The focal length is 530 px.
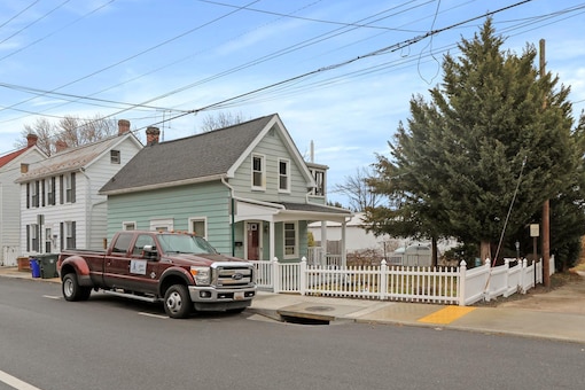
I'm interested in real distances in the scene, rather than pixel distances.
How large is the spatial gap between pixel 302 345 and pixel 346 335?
1262 mm

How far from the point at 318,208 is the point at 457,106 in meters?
6.88

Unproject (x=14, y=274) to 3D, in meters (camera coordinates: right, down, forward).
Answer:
(-13.10, 3.75, 24.73)

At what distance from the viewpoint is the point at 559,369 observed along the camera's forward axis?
23.0 feet

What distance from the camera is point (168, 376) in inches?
255

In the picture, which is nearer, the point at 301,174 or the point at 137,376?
the point at 137,376

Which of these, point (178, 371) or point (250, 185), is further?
point (250, 185)

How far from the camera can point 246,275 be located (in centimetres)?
1182

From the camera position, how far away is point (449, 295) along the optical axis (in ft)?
42.5

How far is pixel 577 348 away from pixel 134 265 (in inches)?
362

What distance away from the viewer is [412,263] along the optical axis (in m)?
25.1

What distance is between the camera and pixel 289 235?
21846 millimetres

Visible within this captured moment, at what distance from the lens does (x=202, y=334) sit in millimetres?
9478

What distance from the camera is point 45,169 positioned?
29.4 m

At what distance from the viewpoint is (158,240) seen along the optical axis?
40.7ft

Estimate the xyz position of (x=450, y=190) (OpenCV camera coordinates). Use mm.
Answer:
(4677, -120, 15761)

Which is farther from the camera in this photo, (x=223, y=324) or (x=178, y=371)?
(x=223, y=324)

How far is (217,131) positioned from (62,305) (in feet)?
35.9

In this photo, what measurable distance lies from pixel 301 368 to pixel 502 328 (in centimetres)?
454

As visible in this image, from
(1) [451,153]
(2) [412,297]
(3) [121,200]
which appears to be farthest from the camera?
(3) [121,200]

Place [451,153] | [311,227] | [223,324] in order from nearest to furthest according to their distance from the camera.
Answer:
[223,324] → [451,153] → [311,227]

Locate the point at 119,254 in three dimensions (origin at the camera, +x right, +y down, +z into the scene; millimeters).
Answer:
(-4292, 1468, 13091)

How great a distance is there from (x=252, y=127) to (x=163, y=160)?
4.73 meters
